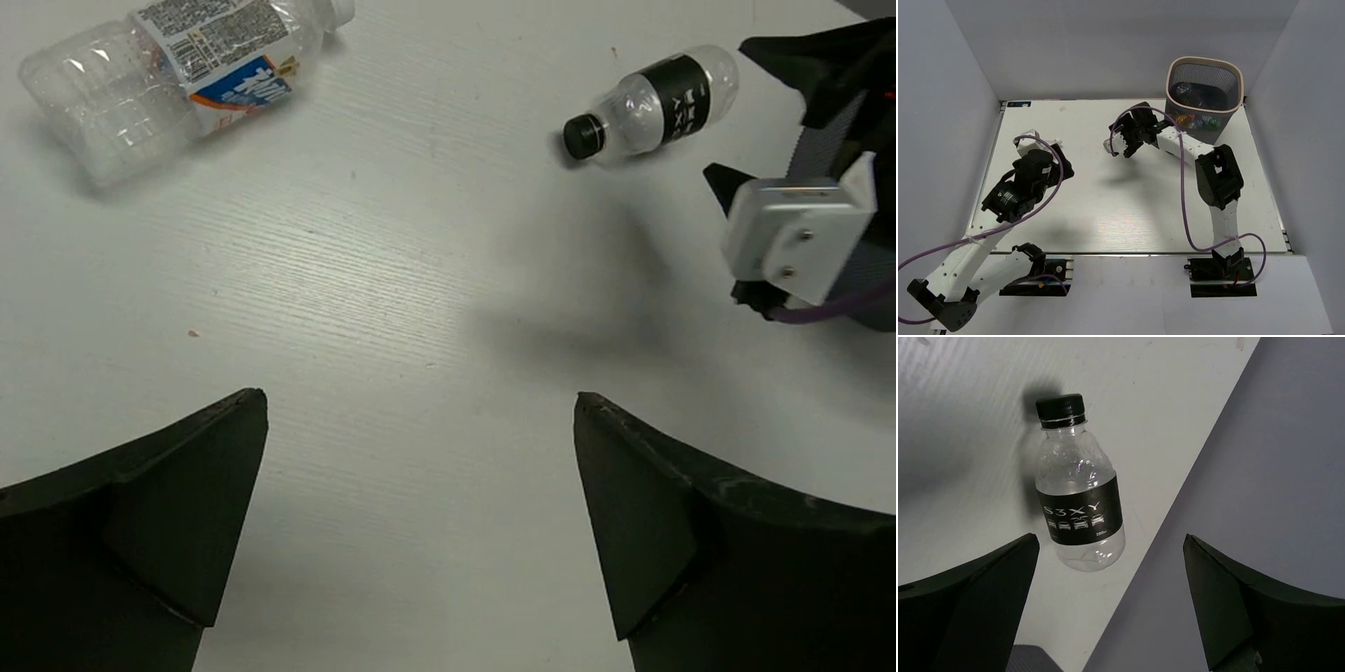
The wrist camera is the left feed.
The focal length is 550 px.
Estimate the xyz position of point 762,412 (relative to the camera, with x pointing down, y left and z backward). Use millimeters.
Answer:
(63, -287, -482)

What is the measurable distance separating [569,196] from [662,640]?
392mm

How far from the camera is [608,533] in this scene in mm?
119

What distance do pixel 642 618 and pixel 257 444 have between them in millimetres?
99

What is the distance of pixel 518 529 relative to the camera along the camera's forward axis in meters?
0.403

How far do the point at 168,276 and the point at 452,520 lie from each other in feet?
0.822

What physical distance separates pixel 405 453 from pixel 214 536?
0.271 metres

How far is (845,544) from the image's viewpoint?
0.049m

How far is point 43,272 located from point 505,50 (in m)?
0.362

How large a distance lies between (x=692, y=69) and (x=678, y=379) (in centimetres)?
24.0

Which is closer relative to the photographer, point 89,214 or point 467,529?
point 89,214

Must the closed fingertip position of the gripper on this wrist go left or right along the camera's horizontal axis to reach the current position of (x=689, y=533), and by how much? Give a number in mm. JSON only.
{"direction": "right", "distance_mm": 42}

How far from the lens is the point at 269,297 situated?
364 mm

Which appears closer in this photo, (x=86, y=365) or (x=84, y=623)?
(x=84, y=623)

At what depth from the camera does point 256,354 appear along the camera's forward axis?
0.358m

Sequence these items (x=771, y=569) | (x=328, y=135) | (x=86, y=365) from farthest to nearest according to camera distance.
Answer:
(x=328, y=135) > (x=86, y=365) > (x=771, y=569)

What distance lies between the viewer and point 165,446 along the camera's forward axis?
0.101 meters

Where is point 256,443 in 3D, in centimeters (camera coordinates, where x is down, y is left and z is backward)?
(2.6, 4.7, -14.3)

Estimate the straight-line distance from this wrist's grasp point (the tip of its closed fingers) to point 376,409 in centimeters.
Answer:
23.4

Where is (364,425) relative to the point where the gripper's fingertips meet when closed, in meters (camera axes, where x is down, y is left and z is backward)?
(0.041, 0.044, -0.227)

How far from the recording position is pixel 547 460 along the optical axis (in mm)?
415

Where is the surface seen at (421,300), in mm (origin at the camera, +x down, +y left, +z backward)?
(-29, 11, -395)

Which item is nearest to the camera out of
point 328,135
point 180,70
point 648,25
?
point 180,70

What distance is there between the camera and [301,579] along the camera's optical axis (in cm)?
35.5

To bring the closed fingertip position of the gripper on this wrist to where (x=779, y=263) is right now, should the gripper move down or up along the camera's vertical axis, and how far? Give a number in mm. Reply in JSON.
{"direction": "up", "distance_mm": 51}

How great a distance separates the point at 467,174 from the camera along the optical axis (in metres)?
0.414

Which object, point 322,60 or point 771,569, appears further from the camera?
point 322,60
